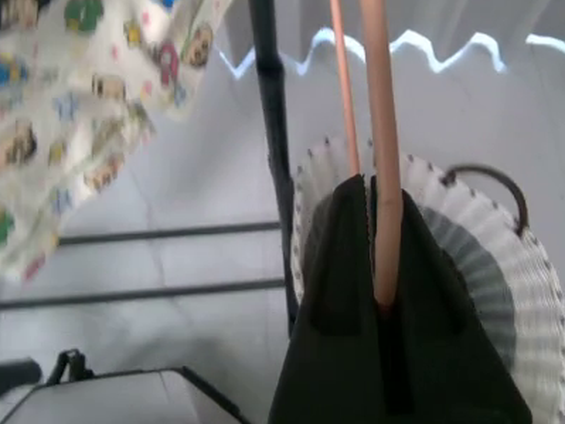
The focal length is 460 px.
Question: In terms of depth, which comes first from the camera: pixel (193, 138) or pixel (228, 365)? Answer in JSON.
Answer: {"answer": "pixel (228, 365)"}

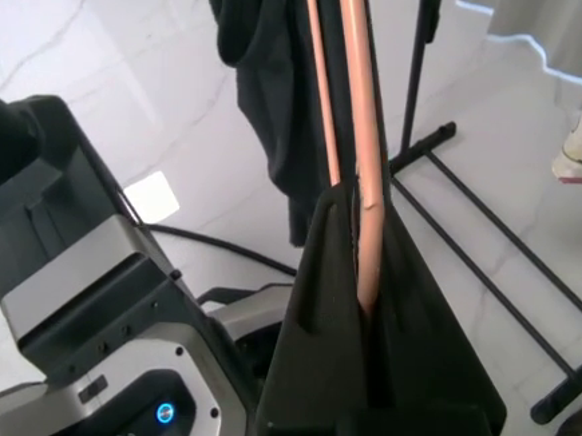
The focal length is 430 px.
Question: In terms of depth, which comes first from the camera: pixel (31, 238) or pixel (186, 201)? Answer in JSON.
Answer: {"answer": "pixel (31, 238)"}

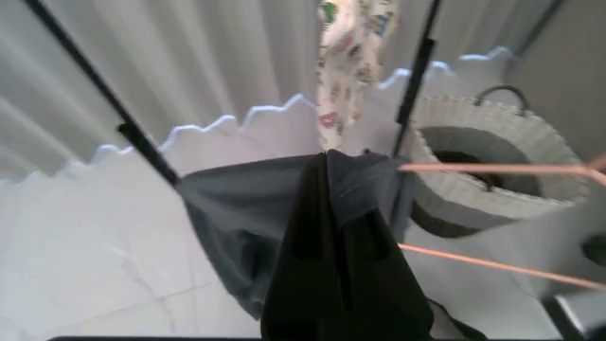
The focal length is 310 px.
Question: In terms of depth, which comes first from the camera: pixel (164, 91) or pixel (503, 201)? Answer in JSON.
Answer: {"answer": "pixel (503, 201)"}

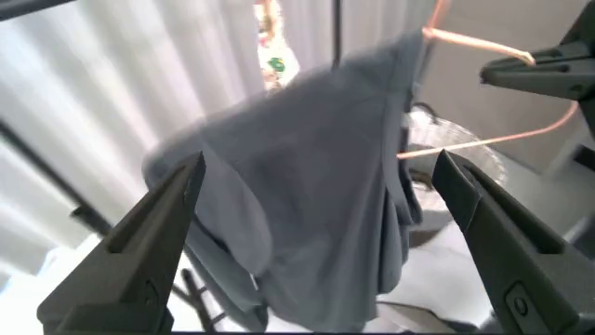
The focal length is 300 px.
Question: In terms of depth, which comes first from the camera: pixel (448, 69) or pixel (179, 56)? Answer in JSON.
Answer: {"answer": "pixel (179, 56)"}

